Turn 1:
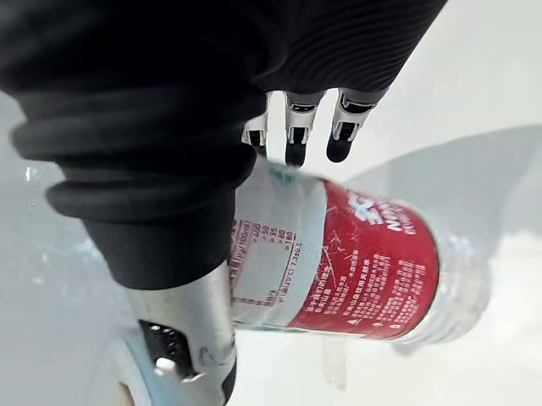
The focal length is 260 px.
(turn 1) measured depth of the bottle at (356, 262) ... 0.08 m
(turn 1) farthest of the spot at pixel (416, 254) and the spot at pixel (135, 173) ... the spot at pixel (416, 254)
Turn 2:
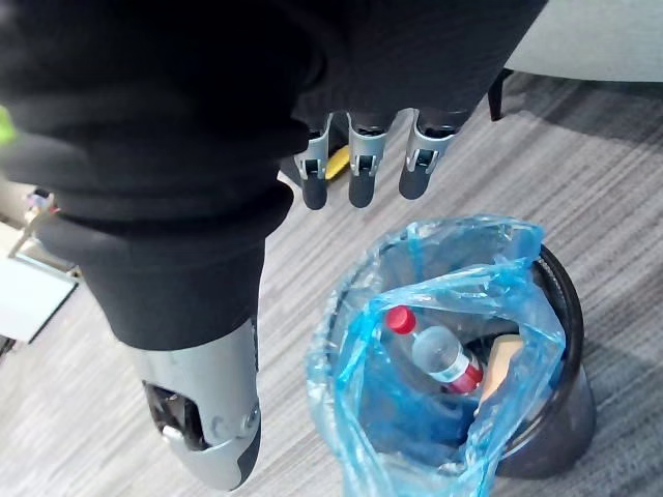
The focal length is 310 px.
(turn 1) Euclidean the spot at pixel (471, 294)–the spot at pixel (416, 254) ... 0.03 m
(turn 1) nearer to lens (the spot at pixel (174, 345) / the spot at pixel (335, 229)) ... the spot at pixel (174, 345)
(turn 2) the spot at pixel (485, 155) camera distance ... 0.70 m
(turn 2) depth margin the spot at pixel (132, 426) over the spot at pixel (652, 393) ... 0.70 m
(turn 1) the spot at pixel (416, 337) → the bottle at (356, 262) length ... 0.05 m
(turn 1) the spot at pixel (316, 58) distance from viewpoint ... 0.07 m
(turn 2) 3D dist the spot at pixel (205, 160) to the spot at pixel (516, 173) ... 0.72 m
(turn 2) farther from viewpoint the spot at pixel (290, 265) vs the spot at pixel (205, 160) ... the spot at pixel (290, 265)
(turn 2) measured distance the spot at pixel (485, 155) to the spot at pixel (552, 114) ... 0.14 m
